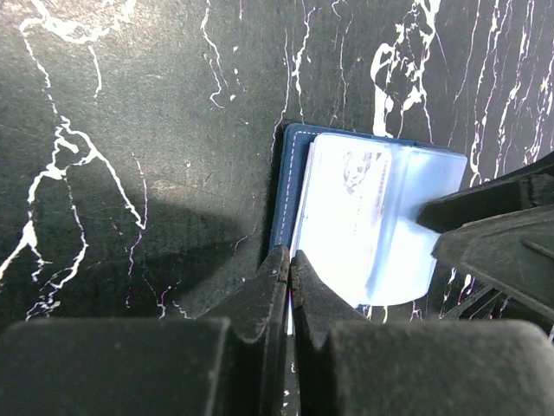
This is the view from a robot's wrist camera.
Q: Where along the depth axis is the point at x=486, y=301, counting from the camera?
A: 397 mm
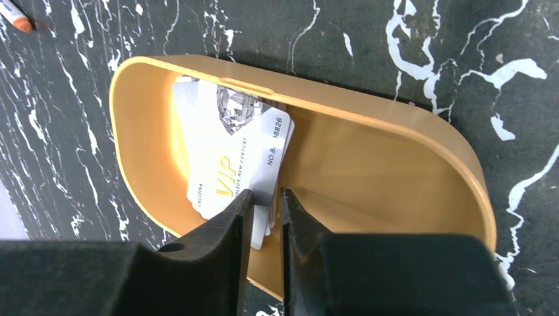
Q: Where along the depth axis is the point at x=60, y=127, counting from the camera?
A: 307 mm
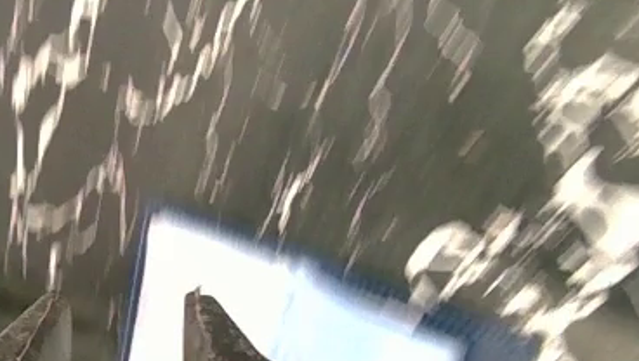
Q: Where along the depth axis is the point at x=400, y=28, counting from the camera?
A: 257 mm
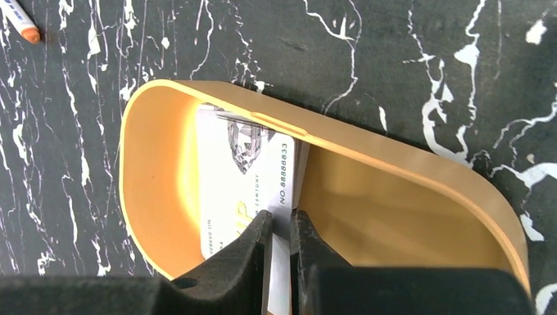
Q: Where along the depth axis is the point at x=490, y=177, counting from the camera?
A: 128 mm
